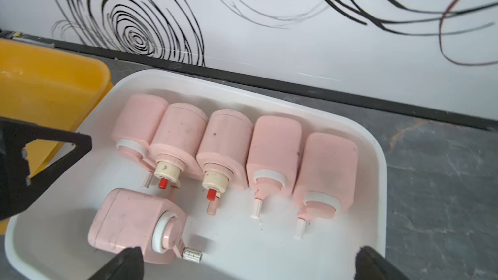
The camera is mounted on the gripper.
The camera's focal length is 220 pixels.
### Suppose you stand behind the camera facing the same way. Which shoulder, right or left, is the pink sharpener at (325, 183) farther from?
Left

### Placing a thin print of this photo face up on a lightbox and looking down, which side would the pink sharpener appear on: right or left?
Right

